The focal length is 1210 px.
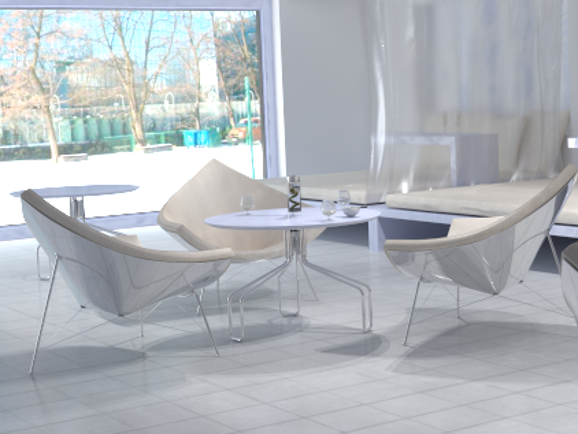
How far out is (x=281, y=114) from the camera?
36.9 ft

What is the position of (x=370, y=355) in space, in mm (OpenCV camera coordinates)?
(343, 578, 5097)

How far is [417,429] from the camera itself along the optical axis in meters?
3.96

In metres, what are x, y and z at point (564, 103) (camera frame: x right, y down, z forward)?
(2.25, -0.92, 9.75)

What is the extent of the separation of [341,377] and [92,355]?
1242 millimetres

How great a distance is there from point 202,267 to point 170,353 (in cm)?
50

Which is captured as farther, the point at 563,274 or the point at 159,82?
the point at 159,82

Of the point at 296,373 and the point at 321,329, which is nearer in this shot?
the point at 296,373

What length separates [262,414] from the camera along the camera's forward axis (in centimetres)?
425

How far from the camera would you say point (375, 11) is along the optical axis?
27.1 feet

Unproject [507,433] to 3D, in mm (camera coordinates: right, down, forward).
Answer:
(696, 688, 3860)

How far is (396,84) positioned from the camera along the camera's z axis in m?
8.42

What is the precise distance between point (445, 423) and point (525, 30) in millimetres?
5532

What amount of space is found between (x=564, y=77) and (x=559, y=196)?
486cm

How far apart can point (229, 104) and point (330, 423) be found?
9.07 meters

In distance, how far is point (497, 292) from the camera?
519cm

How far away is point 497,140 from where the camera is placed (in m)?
8.90

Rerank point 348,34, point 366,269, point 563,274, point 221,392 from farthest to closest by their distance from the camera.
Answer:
point 348,34, point 366,269, point 221,392, point 563,274

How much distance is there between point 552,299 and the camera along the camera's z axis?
619cm

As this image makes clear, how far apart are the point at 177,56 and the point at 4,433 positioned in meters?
8.71

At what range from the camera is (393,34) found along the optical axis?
8.38 m

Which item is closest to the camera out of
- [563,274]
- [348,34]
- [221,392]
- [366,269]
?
[563,274]
